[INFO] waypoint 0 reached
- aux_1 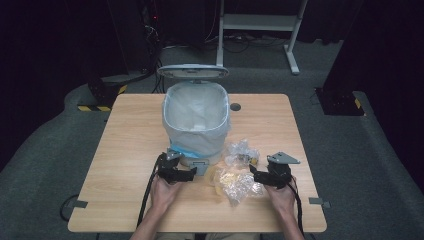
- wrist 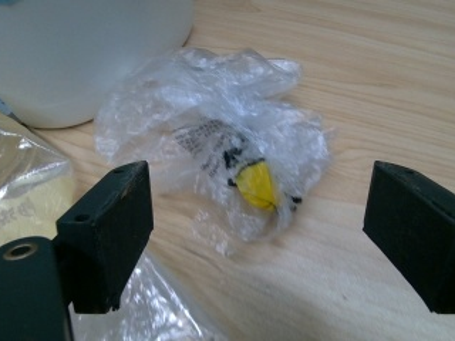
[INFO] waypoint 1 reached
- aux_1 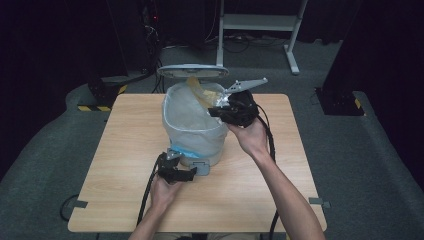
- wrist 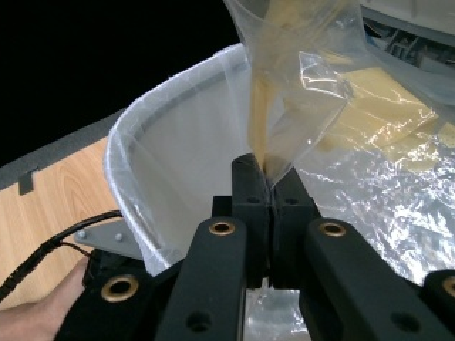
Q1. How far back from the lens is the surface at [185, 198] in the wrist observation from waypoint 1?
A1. About 27.0 cm.

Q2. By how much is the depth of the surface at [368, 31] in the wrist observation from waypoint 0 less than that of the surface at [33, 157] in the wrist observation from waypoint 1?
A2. 104.4 cm.

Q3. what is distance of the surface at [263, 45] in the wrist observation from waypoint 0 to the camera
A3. About 25.2 cm.

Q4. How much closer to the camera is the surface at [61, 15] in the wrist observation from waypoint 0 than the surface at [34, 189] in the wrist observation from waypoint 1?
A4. 35.2 cm.

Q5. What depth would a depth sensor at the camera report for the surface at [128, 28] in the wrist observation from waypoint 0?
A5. About 18.7 cm.

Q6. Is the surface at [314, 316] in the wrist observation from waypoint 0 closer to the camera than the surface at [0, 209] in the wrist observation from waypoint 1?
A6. Yes.

